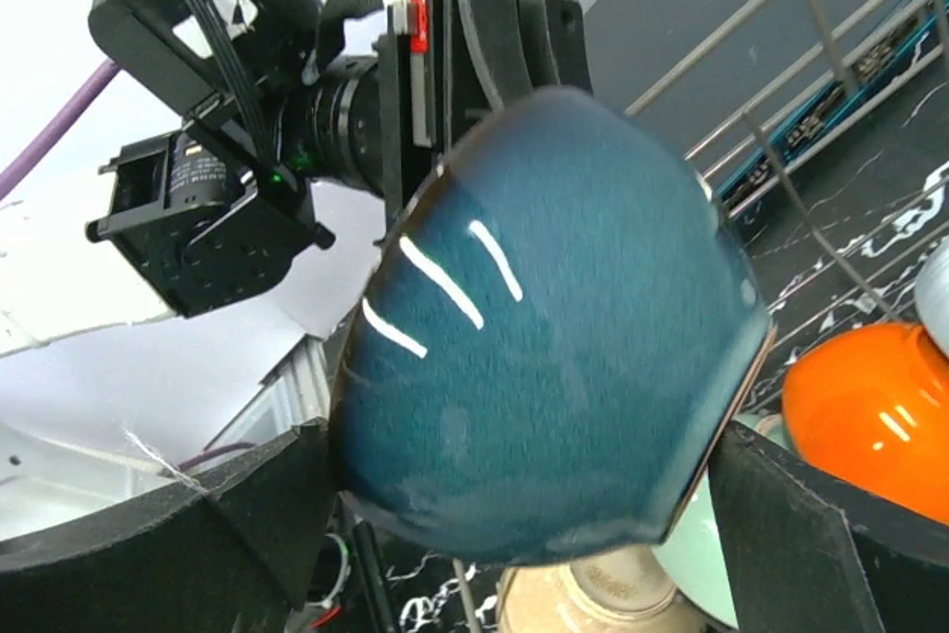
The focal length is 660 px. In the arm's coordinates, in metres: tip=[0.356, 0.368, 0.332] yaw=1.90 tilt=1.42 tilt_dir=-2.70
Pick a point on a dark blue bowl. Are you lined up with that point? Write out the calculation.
Dark blue bowl: pixel (559, 341)
Where the gripper would land if it went straight down: (518, 434)
Error right in the image ≈ 0.027 m
Error up in the image ≈ 0.002 m
Image right, in the arm's axes = (cos(yaw), sin(yaw)) = (cos(1.90), sin(1.90)) = (-0.323, 0.946)
Image up, in the arm's axes = (-sin(yaw), cos(yaw)) = (-0.946, -0.323)
Move = error right · image right + error up · image up = 0.027 · (-0.323, 0.946) + 0.002 · (-0.946, -0.323) = (-0.011, 0.025) m
Goal = tip + move = (0.356, 0.368) + (-0.011, 0.025) = (0.345, 0.393) m
Distance to move = √((-0.011)² + 0.025²) = 0.027 m
Lined up (within 0.02 m)? 0.027 ≥ 0.02, so no
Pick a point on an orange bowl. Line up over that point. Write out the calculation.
Orange bowl: pixel (898, 426)
Where the gripper would land if it went straight down: (518, 434)
Error right in the image ≈ 0.061 m
Error up in the image ≈ 0.052 m
Image right, in the arm's axes = (cos(yaw), sin(yaw)) = (cos(1.90), sin(1.90)) = (-0.323, 0.946)
Image up, in the arm's axes = (-sin(yaw), cos(yaw)) = (-0.946, -0.323)
Move = error right · image right + error up · image up = 0.061 · (-0.323, 0.946) + 0.052 · (-0.946, -0.323) = (-0.069, 0.041) m
Goal = tip + move = (0.356, 0.368) + (-0.069, 0.041) = (0.287, 0.409) m
Distance to move = √((-0.069)² + 0.041²) = 0.080 m
Already lined up (within 0.02 m)? 0.080 ≥ 0.02, so no
